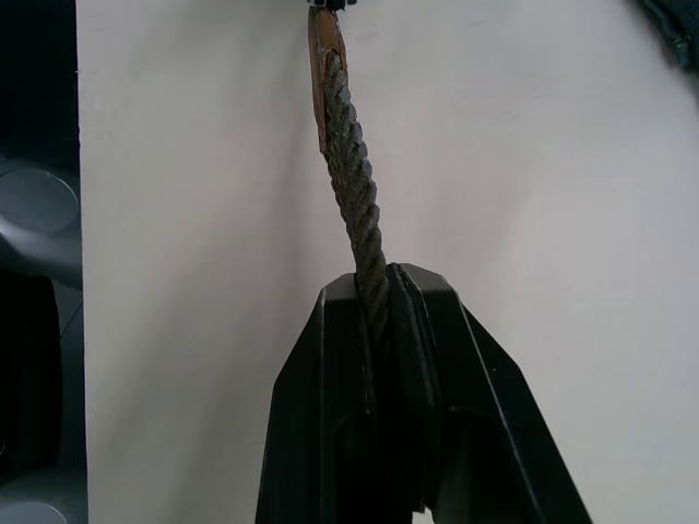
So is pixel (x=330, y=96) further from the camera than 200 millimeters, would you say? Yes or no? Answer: no
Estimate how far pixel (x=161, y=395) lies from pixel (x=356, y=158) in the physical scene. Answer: 118 millimeters
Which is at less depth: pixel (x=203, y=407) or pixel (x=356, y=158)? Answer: pixel (x=356, y=158)
